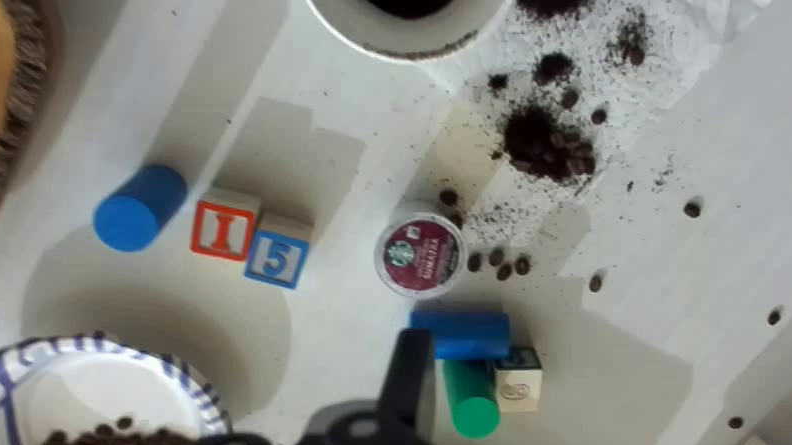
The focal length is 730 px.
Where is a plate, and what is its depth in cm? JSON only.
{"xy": [60, 383], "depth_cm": 43.8}
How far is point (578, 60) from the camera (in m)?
0.409
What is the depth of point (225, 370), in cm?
45.2
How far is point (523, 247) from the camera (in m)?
0.448
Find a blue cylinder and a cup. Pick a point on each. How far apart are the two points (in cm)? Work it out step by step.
Blue cylinder: pixel (136, 211), depth ≈ 34.7 cm
Cup: pixel (393, 38), depth ≈ 31.1 cm
Gap across the image ≈ 14.4 cm
Depth gap = 34.7 - 31.1 = 3.6 cm
Straight-line distance = √(gap across the image² + depth gap²) = √(14.4² + 3.6²) = 14.8 cm
